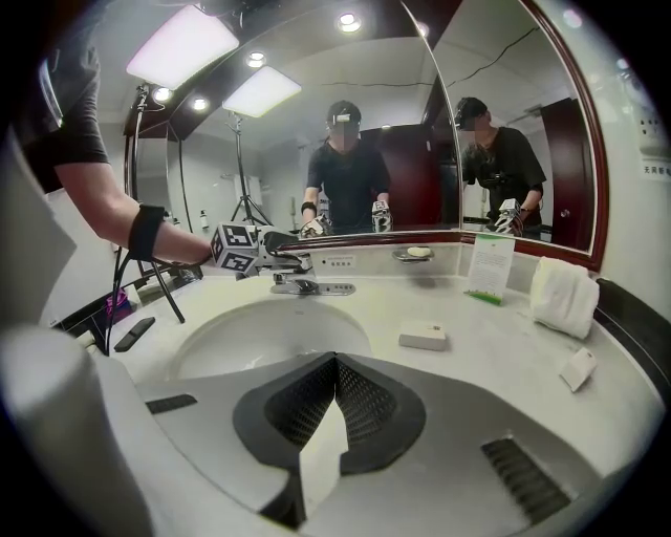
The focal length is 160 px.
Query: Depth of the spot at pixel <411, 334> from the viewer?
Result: ~215 millimeters
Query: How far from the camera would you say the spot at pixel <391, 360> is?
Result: ~203 millimeters
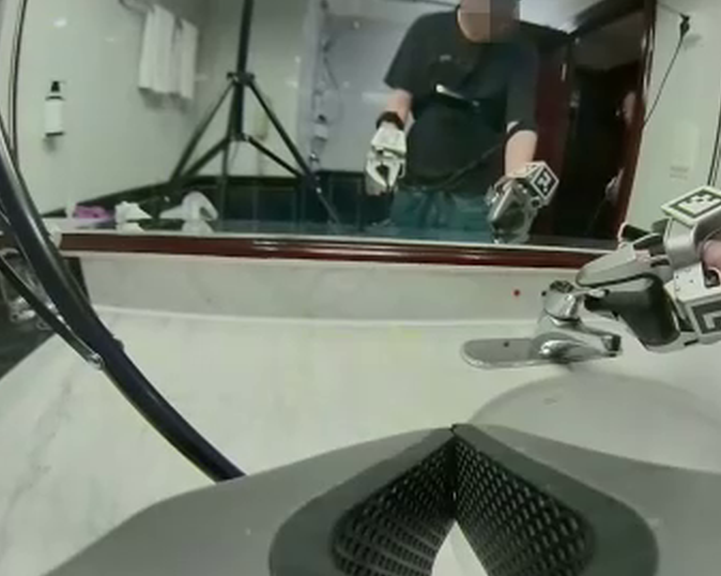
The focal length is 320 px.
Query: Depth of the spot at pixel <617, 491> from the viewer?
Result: ~53 millimeters
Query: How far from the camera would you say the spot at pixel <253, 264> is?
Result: ~486 millimeters
